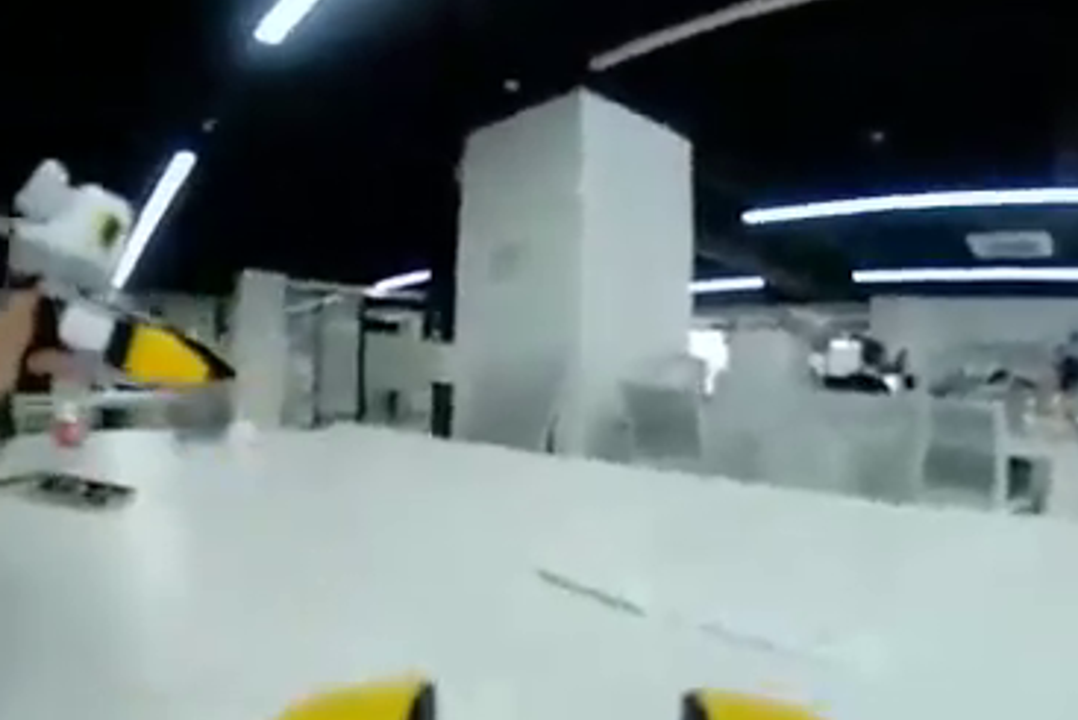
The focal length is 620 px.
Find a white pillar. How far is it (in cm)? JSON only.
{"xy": [574, 263], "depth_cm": 277.5}
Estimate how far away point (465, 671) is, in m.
0.323
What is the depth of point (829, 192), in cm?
399.6
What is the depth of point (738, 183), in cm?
406.3
